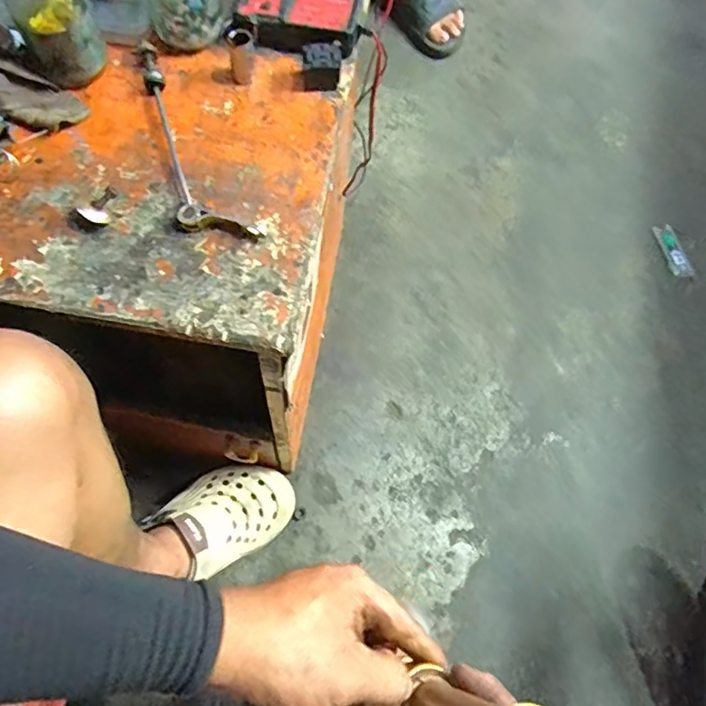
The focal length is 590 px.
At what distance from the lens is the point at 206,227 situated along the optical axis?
449 mm

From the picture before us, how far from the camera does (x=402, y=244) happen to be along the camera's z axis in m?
1.016

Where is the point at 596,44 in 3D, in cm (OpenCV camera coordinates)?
(49.7, -63.2, 124.3)

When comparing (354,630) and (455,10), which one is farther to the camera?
(455,10)

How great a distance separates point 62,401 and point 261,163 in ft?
0.802

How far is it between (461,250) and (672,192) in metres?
0.423

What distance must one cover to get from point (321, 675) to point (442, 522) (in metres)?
0.567

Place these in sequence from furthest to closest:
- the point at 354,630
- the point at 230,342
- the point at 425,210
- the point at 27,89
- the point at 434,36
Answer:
the point at 434,36 > the point at 425,210 > the point at 27,89 > the point at 230,342 > the point at 354,630

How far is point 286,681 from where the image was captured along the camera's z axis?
30.2cm

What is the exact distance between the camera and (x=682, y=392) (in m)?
0.950

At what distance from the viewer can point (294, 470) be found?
0.857 meters

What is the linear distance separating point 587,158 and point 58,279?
1.002 meters

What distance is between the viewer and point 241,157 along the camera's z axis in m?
0.481

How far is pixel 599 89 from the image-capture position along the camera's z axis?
3.905 ft

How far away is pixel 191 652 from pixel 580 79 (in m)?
1.266

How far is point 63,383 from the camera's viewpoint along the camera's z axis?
15.06 inches

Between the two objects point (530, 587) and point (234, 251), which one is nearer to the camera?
point (234, 251)

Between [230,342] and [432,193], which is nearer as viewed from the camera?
[230,342]

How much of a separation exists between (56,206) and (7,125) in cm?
8.5

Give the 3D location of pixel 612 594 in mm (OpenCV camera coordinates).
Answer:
(355, 332, 827)

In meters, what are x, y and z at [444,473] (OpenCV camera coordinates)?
(0.134, 0.178, 0.877)

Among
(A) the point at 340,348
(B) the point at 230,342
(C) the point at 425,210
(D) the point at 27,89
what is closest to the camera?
(B) the point at 230,342

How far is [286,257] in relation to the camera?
447mm
